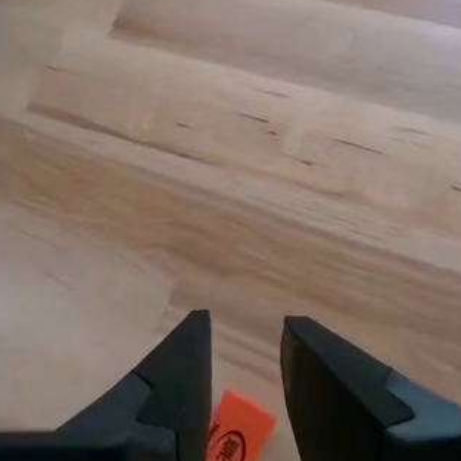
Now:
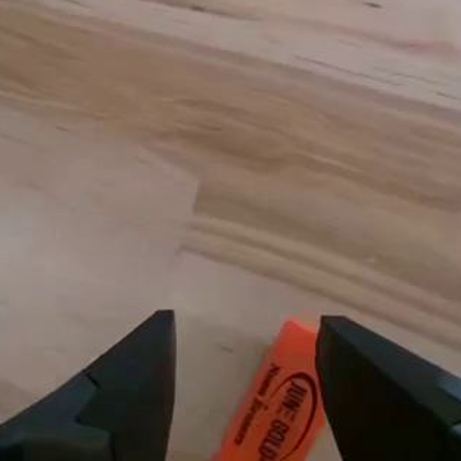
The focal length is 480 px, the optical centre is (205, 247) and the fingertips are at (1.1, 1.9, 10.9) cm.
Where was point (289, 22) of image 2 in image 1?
[248, 171]
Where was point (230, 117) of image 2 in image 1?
[201, 236]
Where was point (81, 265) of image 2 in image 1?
[82, 339]
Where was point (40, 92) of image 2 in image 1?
[63, 206]
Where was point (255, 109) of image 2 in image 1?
[219, 232]
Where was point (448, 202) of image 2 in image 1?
[353, 310]
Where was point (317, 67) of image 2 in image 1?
[266, 204]
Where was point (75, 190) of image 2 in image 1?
[83, 282]
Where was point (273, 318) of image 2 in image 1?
[217, 387]
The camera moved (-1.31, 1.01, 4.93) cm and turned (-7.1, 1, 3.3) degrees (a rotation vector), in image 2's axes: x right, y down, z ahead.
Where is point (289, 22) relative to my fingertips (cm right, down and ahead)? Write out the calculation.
In image 1: (248, 171)
Lens distortion: small
With the camera's turn undone = (248, 171) rotated by (7.1, -1, -3.3) degrees = (234, 106)
Parallax in y = 106 - 22 = 84 px
Pixels from centre = 106 - 247 = -141 px
Depth = (focal length * move down - pixels from centre * move ahead) / parallax = (480 * 1.01 - (-141) * 4.93) / 84 = (484.8 - (-695.13)) / 84 = 1179.93 / 84 = 14.0 cm
Right of the camera = (x - centre x) * depth / focal length = (289 - 205) * 14.0 / 480 = 2.5 cm
Down from the camera = (y - centre y) * depth / focal length = (22 - 247) * 14.0 / 480 = -6.6 cm
Offset = (right, down, depth) - fingertips = (2.5, -6.6, 14.0) - (1.1, 1.9, 10.9) = (1.4, -8.5, 3.1) cm
Between the fingers? no
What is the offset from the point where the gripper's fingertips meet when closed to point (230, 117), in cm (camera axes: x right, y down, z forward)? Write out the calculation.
In image 1: (201, 236)
Lens distortion: small
With the camera's turn undone = (201, 236) rotated by (7.1, -1, -3.3) degrees = (190, 177)
Parallax in y = 177 - 117 = 60 px
Pixels from centre = 177 - 247 = -70 px
Depth = (focal length * move down - pixels from centre * move ahead) / parallax = (480 * 1.01 - (-70) * 4.93) / 60 = (484.8 - (-345.1)) / 60 = 829.9 / 60 = 13.8 cm
Right of the camera = (x - centre x) * depth / focal length = (230 - 205) * 13.8 / 480 = 0.7 cm
Down from the camera = (y - centre y) * depth / focal length = (117 - 247) * 13.8 / 480 = -3.7 cm
Offset = (right, down, depth) - fingertips = (0.7, -3.7, 13.8) - (1.1, 1.9, 10.9) = (-0.4, -5.6, 2.9) cm
Between the fingers? no
